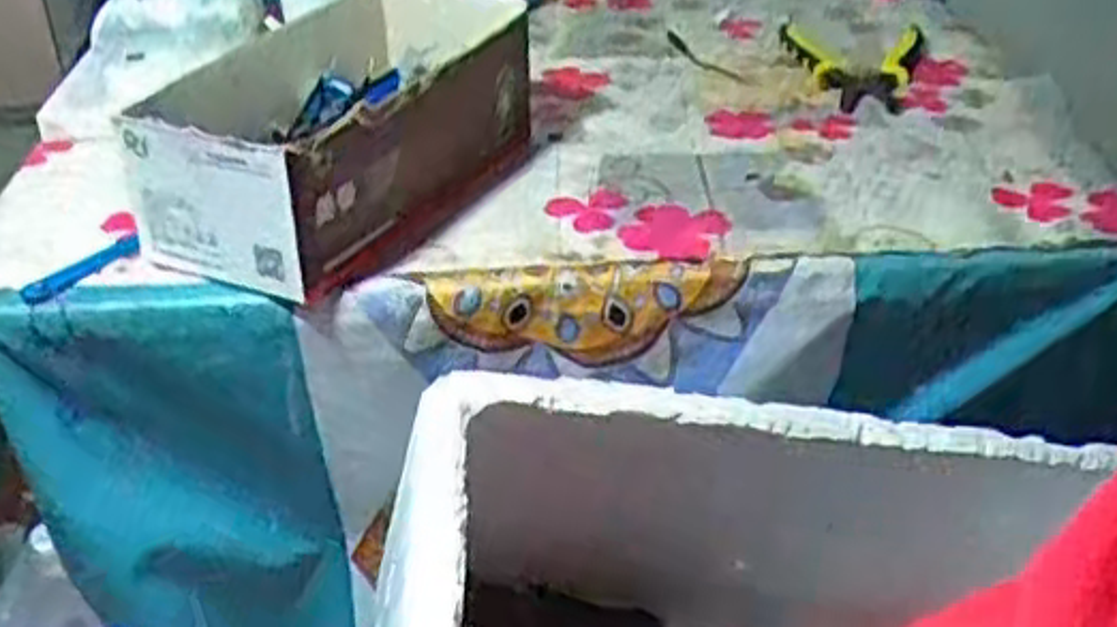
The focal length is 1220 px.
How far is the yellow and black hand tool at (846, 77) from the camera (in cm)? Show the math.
Opposite edges: (779, 41), (924, 44)
Actual span parallel to the image plane ≈ 11.1 cm
Span in the image = √((924 − 779)² + (44 − 41)²) = 145 px
Depth = focal length × actual span / span in the image = 1220 × 11.1 / 145 = 93.4 cm
